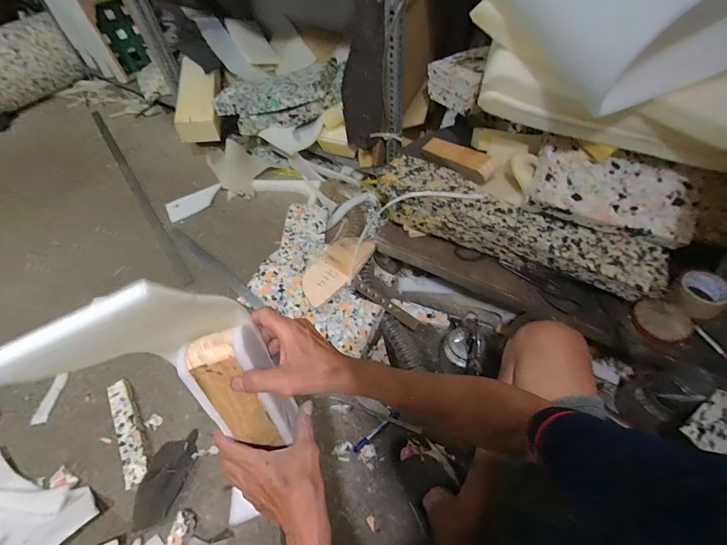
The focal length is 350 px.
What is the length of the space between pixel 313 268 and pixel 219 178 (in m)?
0.728

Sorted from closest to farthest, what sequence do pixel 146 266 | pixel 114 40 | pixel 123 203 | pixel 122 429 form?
1. pixel 122 429
2. pixel 146 266
3. pixel 123 203
4. pixel 114 40

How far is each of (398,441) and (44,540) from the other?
0.722 meters

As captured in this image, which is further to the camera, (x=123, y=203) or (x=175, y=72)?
(x=175, y=72)

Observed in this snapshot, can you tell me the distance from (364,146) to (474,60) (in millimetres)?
408

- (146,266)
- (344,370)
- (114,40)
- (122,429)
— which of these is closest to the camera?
(344,370)

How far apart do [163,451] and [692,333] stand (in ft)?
3.959

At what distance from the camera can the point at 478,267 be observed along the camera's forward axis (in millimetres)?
908

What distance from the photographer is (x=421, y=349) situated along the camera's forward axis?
943 mm

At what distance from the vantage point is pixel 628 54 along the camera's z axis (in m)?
0.534

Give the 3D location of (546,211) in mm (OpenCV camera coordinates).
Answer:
(410, -136, 782)

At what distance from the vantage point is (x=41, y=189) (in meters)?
1.555

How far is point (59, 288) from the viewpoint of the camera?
1.103 m

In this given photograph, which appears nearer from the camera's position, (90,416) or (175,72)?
(90,416)

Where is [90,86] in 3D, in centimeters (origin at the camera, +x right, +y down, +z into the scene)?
(-170.0, -115.7, 217.3)

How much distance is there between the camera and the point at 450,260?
0.937 m

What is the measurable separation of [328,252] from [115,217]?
3.189 ft

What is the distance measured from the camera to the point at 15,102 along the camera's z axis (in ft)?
6.504

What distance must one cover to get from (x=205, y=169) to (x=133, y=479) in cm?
119.4

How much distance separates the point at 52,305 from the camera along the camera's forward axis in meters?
1.056

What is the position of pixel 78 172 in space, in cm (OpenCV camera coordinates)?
(-131.3, -45.9, 160.7)

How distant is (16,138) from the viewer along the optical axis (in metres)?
1.853

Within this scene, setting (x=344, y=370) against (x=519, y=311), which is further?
(x=519, y=311)
